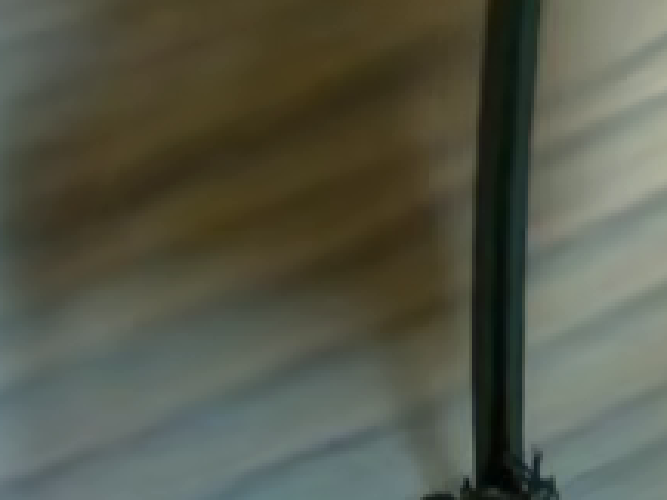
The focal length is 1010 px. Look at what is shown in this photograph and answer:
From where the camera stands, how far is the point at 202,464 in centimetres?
11.7

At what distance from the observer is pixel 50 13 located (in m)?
0.10

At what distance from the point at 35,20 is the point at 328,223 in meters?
0.04

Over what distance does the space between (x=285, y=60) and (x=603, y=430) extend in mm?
57

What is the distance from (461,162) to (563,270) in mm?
17

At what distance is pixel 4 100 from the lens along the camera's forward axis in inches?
4.12

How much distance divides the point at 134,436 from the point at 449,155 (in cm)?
4.6

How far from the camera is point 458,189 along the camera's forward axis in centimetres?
10.9

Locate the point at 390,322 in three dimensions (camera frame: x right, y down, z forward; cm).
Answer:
(0.7, 0.8, 11.3)

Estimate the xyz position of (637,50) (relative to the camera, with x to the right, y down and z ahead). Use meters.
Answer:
(0.033, -0.022, 0.105)

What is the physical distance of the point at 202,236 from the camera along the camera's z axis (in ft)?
0.36

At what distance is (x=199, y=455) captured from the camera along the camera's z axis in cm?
11.6

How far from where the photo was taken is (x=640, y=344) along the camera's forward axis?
11.5 centimetres

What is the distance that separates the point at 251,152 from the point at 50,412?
1.38 inches

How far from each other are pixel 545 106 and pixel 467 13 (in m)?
0.01

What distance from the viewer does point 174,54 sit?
104 mm

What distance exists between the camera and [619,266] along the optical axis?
0.11m

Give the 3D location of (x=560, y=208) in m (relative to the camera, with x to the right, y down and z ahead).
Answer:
(0.026, -0.005, 0.110)
